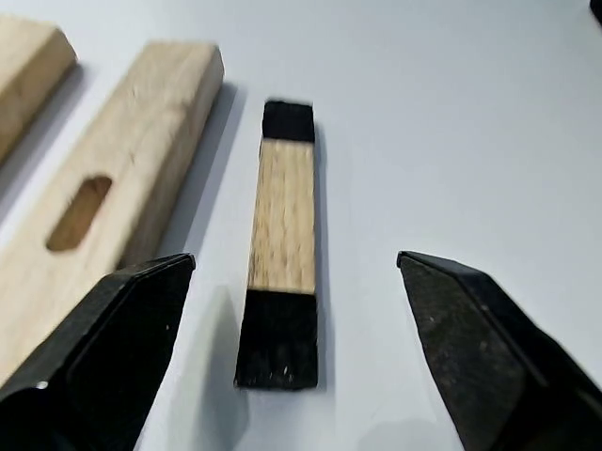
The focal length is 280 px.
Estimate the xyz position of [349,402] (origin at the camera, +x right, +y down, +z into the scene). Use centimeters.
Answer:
(1.7, 5.3, 9.5)

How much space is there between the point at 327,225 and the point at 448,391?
7.6cm

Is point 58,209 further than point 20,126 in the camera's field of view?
No

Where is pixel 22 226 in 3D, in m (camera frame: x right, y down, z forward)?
(-0.090, -0.005, 0.092)

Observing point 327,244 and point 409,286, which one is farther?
point 327,244

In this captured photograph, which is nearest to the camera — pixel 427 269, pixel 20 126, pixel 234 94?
pixel 427 269

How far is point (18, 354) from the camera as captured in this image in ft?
0.244

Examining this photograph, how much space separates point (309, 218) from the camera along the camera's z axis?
4.62 inches

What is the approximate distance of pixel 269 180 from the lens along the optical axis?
0.404ft

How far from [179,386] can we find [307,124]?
12.3 centimetres

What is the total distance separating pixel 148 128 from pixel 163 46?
0.055 meters

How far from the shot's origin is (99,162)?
0.338ft

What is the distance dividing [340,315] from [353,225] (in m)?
0.042

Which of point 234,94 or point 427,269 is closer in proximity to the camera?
point 427,269

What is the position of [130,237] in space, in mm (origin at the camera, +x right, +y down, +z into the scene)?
(-55, -2, 94)

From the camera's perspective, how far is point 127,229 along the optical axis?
9.4 cm

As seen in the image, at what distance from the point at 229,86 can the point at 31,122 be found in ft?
0.313

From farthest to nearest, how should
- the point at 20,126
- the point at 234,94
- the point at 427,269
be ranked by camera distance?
the point at 234,94 → the point at 20,126 → the point at 427,269

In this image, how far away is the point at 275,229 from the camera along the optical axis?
113 mm

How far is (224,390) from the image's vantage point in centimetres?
9.4

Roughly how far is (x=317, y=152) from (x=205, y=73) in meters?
0.063

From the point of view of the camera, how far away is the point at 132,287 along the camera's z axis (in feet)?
0.215

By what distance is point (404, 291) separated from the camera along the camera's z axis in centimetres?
12.0
